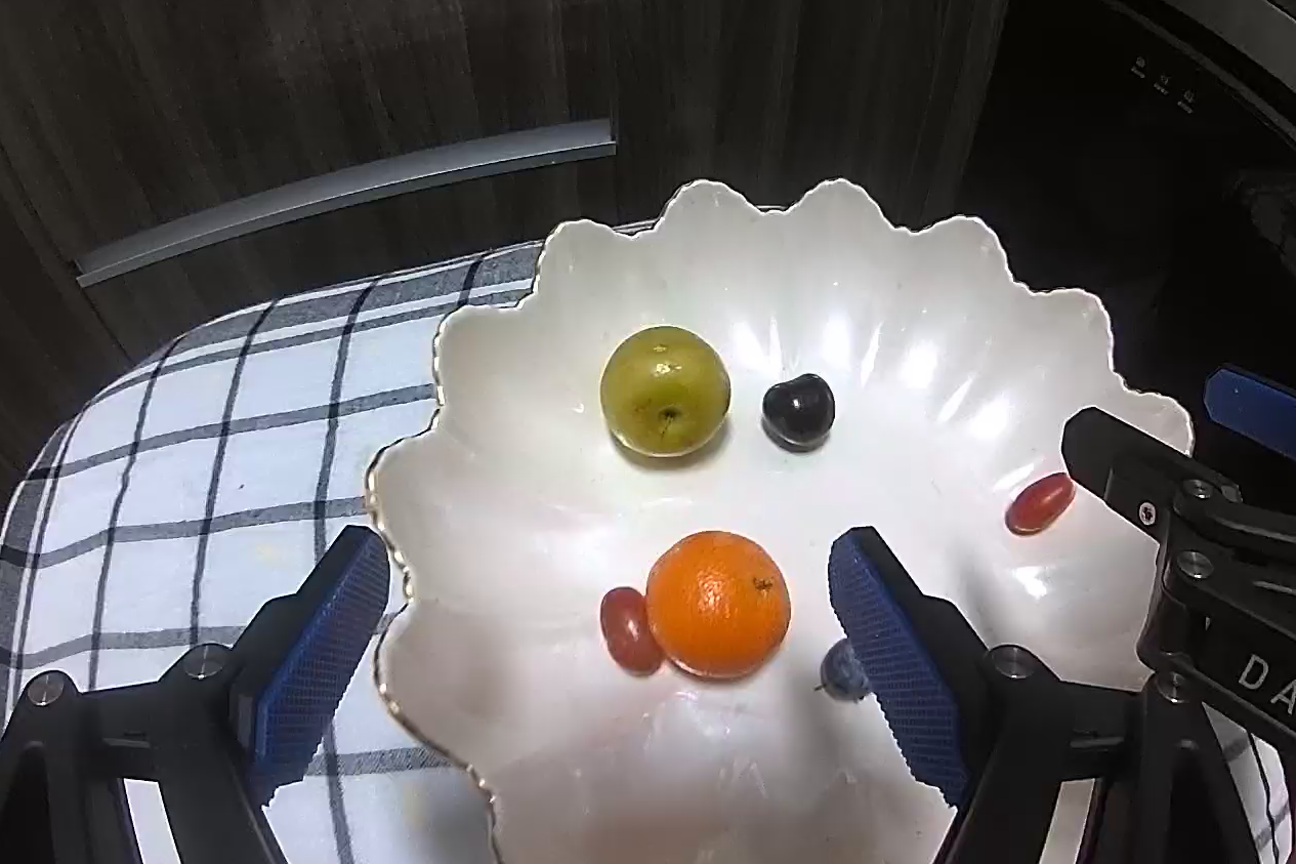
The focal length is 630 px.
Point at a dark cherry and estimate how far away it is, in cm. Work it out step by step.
Position in the image: (799, 411)
Edge pixels: (799, 376), (799, 452)
Size in pixels = 452 - 376 = 76 px
Actual size ≈ 3.0 cm
Distance = focal length × actual size / size in pixels = 630 × 3.0 / 76 = 24.9 cm
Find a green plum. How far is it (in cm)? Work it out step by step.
Position in the image: (664, 391)
Edge pixels: (665, 326), (665, 460)
Size in pixels = 460 - 326 = 134 px
Actual size ≈ 4.9 cm
Distance = focal length × actual size / size in pixels = 630 × 4.9 / 134 = 23.0 cm
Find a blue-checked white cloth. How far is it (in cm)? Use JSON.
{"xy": [205, 487], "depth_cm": 24.7}
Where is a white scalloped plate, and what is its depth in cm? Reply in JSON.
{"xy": [923, 302], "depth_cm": 25.0}
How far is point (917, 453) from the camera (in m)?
0.239
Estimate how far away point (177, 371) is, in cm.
29.6
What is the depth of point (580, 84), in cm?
50.9
